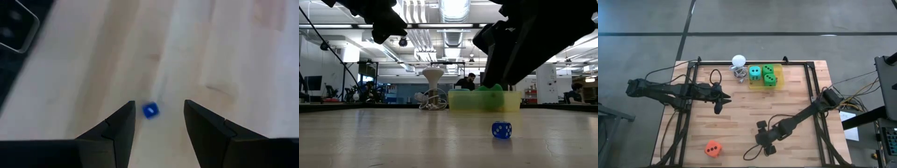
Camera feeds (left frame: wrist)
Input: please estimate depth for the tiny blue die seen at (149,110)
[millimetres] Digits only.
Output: 146
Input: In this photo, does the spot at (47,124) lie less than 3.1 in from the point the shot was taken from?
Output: Nope.
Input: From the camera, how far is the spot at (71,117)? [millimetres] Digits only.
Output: 155
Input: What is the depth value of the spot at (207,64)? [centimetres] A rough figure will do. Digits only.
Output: 17
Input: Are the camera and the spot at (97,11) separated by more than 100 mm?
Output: Yep.
